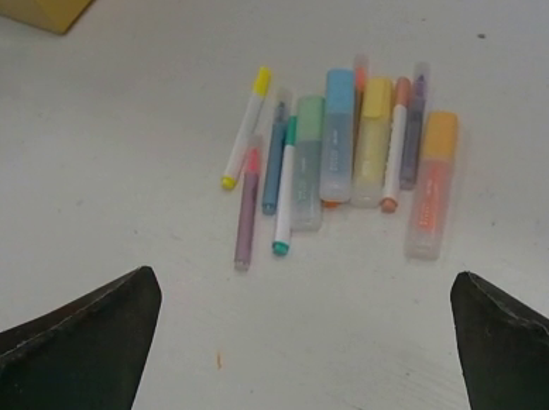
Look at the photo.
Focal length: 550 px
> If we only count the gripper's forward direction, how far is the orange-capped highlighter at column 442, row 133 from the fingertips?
0.235 meters
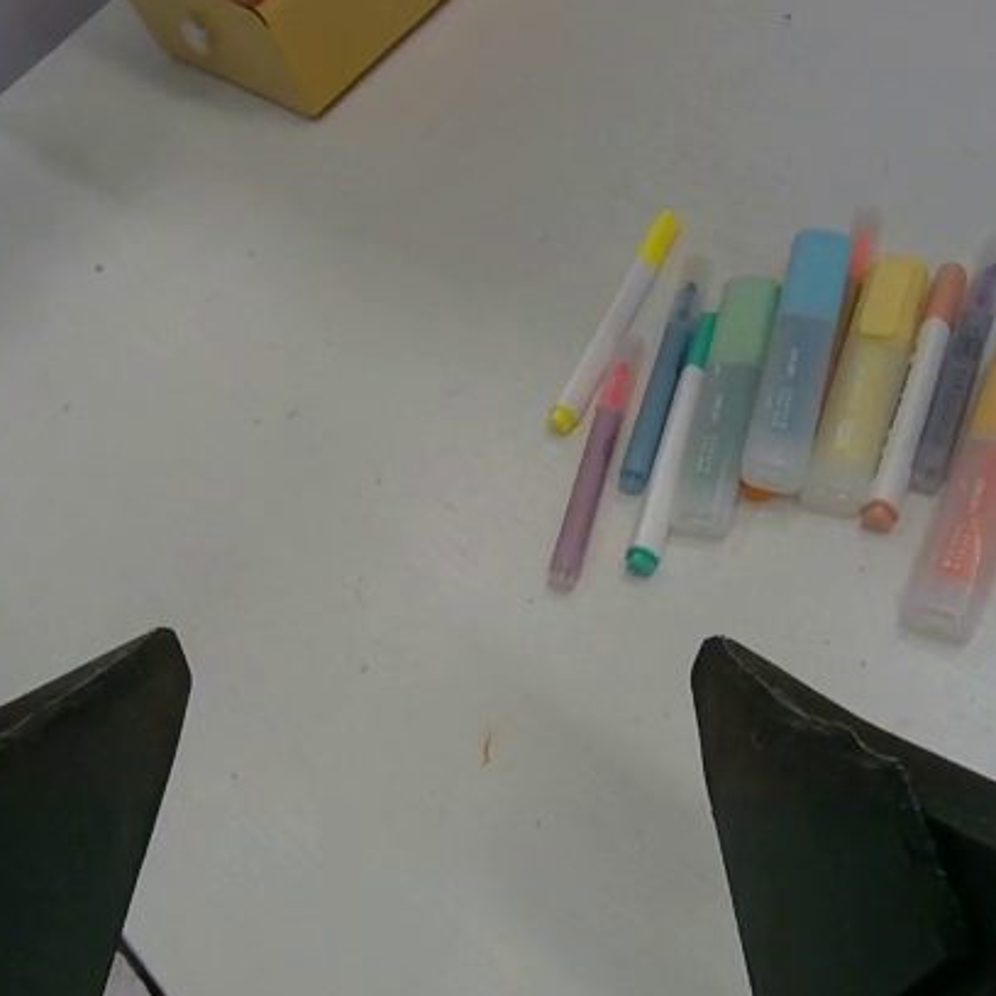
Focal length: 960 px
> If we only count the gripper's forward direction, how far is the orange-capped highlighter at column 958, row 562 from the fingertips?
0.120 meters
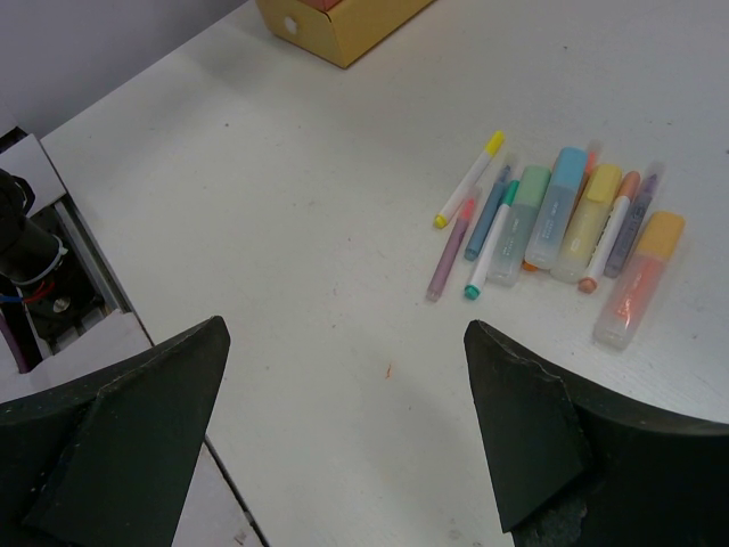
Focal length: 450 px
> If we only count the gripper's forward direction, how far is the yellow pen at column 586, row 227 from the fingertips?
0.177 meters
